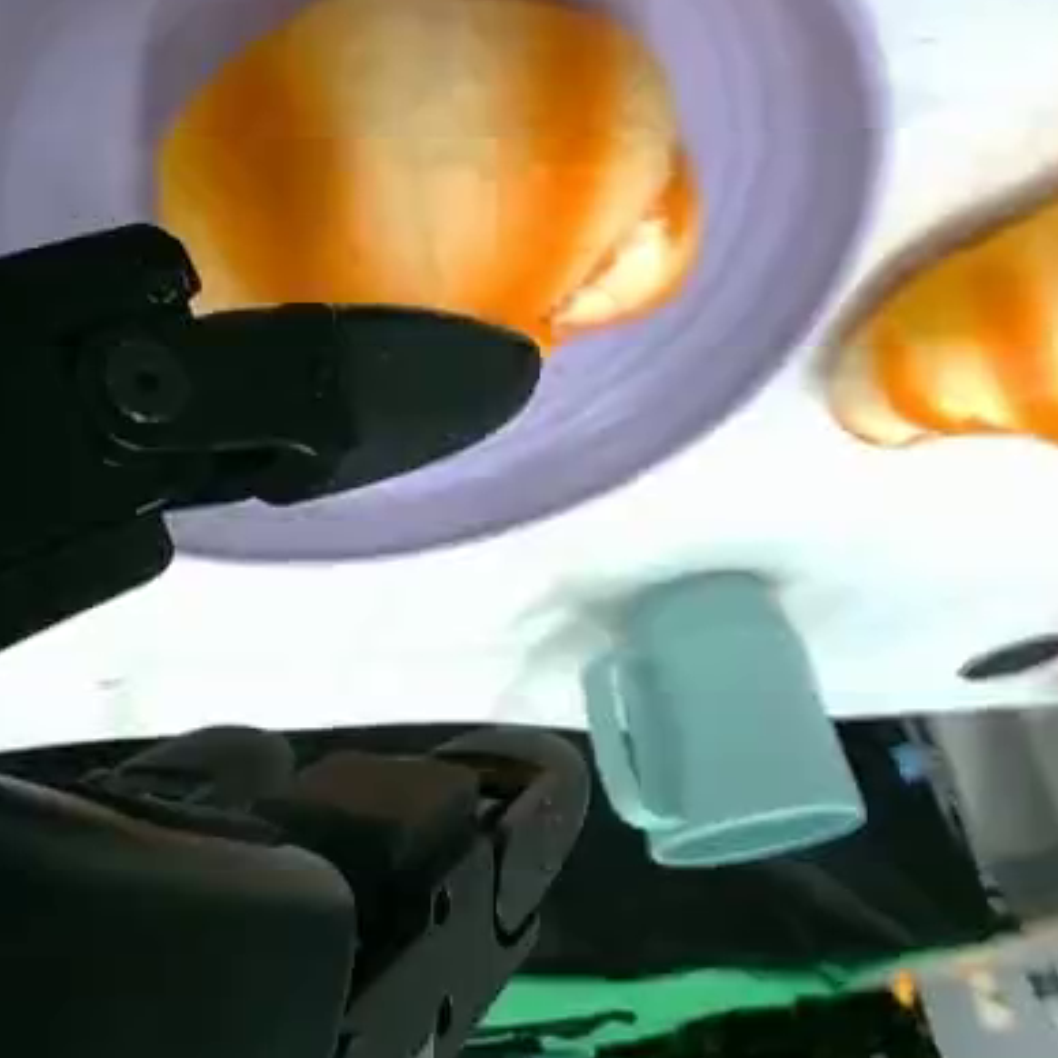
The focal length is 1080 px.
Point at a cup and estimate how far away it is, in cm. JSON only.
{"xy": [718, 721], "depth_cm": 38.6}
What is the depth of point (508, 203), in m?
0.171
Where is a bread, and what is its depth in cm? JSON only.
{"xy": [432, 145], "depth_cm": 16.7}
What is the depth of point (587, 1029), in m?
1.066
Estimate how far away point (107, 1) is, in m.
0.170
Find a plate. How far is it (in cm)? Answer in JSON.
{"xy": [786, 282], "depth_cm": 23.0}
